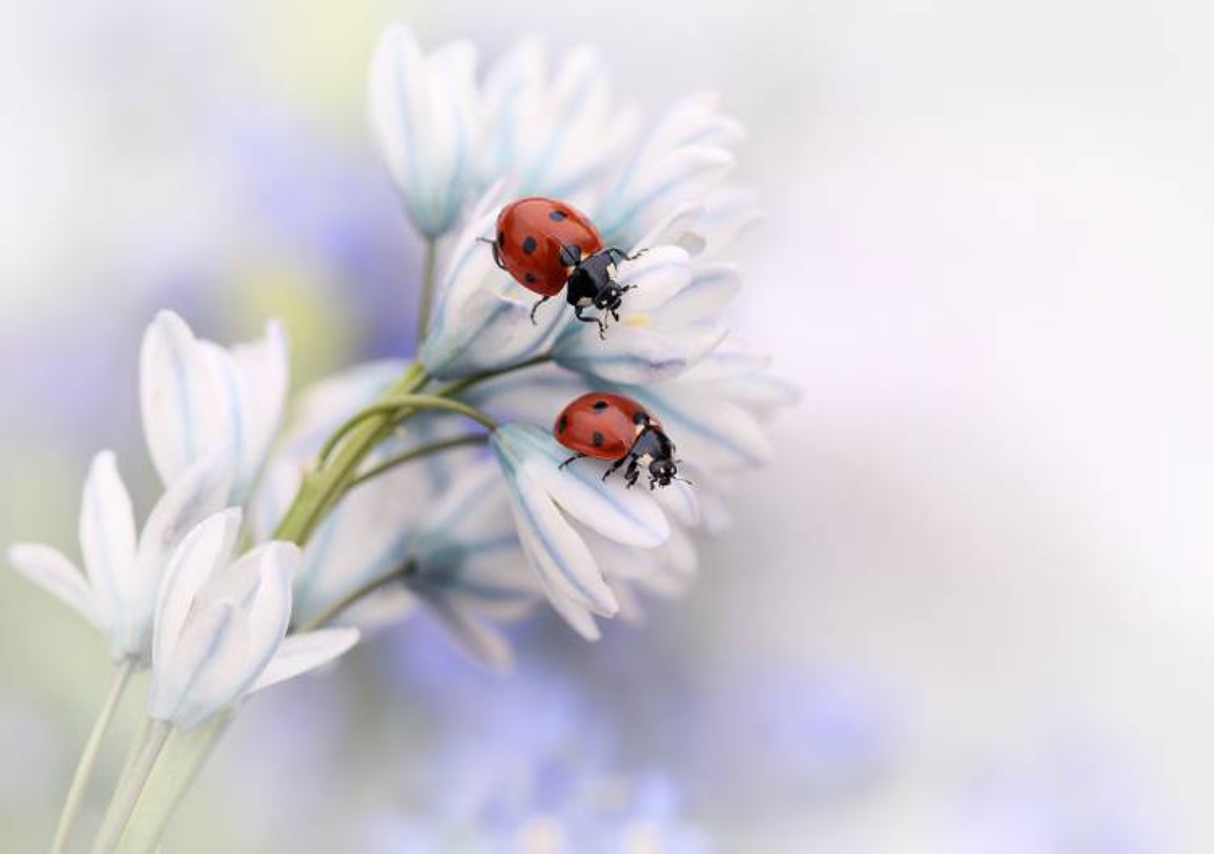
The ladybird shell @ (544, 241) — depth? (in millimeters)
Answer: Roughly 125 millimeters
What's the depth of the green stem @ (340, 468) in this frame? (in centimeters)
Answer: Roughly 12.7 centimeters
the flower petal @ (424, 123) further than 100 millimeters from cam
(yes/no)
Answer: Yes
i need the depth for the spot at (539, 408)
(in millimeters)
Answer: Roughly 134 millimeters
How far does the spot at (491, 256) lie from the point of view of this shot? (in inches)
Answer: Roughly 5.0 inches
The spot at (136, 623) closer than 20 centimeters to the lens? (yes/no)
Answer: Yes
